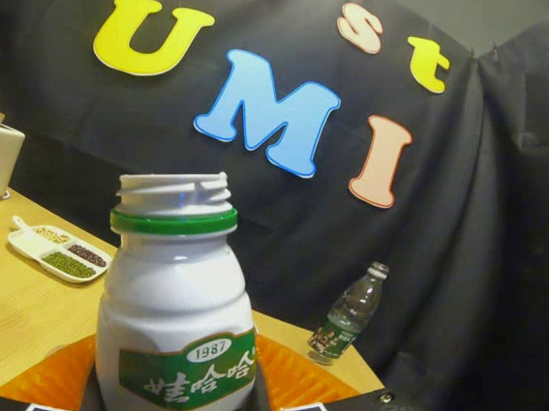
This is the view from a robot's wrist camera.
Relative to the camera, pixel (86, 406) sits at a depth of 6.6 centimeters.
Relative to the camera, the white plastic bottle near (174, 313) sits at a depth of 8.0 centimeters.
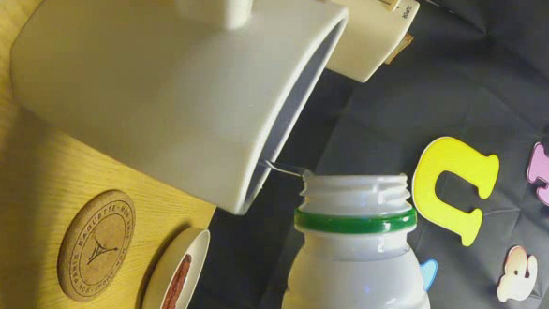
Relative to the camera, the wide white cup near (167, 92) sits at a depth of 6.5 centimeters.
Relative to the camera, pixel (520, 291) sits at a depth of 74.5 centimeters.
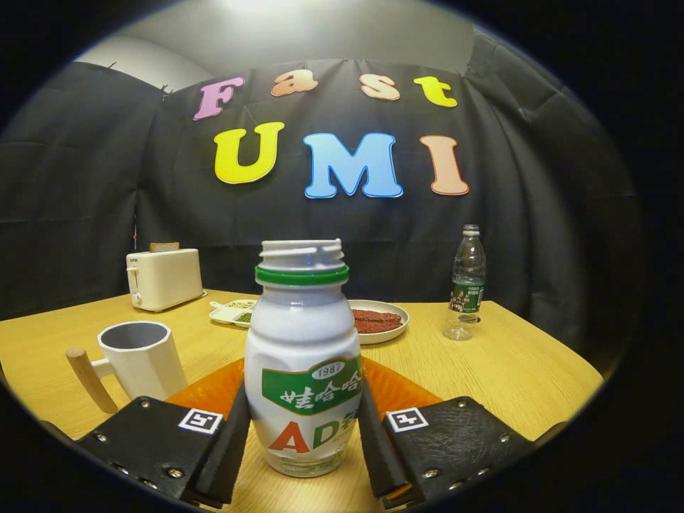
Relative to the camera, the open-topped juice bottle near (303, 370) sits at a depth of 7.9 centimeters.
Relative to the camera, pixel (437, 405) sits at a depth of 7.1 centimeters.
